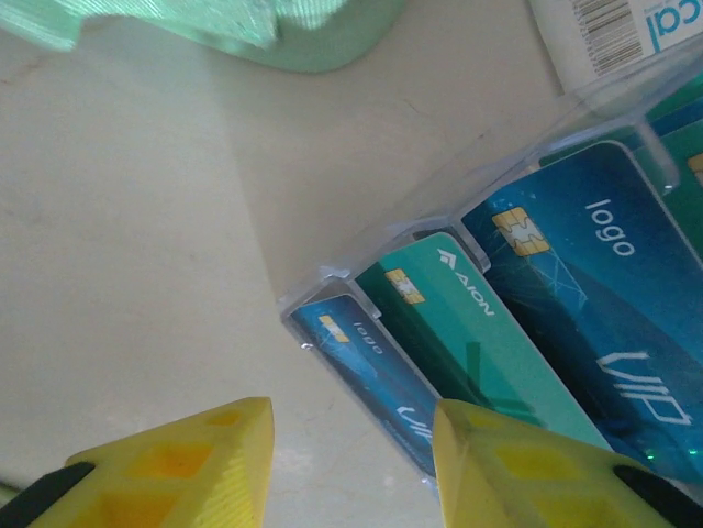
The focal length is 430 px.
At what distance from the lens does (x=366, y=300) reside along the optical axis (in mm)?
114

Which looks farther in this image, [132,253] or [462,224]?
[132,253]

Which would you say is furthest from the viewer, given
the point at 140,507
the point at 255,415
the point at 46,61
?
the point at 46,61

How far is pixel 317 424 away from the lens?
0.166 meters

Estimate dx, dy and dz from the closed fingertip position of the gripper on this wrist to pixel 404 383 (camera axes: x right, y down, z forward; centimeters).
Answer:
(1.5, 0.1, 3.3)

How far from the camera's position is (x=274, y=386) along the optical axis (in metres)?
0.164

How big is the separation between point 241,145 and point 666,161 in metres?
0.123

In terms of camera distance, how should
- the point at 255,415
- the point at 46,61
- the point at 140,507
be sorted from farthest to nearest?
1. the point at 46,61
2. the point at 255,415
3. the point at 140,507

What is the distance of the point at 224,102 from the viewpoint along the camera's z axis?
5.84 inches

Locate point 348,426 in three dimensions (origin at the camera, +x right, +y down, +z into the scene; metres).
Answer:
(0.000, 0.063, 0.167)

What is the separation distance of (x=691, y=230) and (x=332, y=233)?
106 mm

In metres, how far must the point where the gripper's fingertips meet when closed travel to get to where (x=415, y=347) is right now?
0.031

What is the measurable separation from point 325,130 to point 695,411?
0.128 metres

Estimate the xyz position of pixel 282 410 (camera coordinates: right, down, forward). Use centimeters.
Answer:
(-2.6, 5.6, 16.5)

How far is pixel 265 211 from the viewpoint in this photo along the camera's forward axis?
15.4 centimetres

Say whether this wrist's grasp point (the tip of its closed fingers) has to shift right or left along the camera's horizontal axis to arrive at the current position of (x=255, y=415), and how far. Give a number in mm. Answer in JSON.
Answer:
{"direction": "left", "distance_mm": 19}

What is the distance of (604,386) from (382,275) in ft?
0.191

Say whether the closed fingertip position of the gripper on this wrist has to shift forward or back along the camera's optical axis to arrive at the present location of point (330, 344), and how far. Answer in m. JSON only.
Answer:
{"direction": "forward", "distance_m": 0.055}

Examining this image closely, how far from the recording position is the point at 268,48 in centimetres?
13.3

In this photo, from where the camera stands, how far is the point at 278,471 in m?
0.169

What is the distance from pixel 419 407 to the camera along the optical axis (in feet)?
0.429

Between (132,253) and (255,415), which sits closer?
(255,415)

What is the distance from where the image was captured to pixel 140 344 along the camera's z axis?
15.9cm

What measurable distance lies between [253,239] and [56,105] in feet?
0.263

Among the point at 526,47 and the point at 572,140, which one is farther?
the point at 526,47

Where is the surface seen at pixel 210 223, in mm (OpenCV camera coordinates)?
(-50, -14, 154)
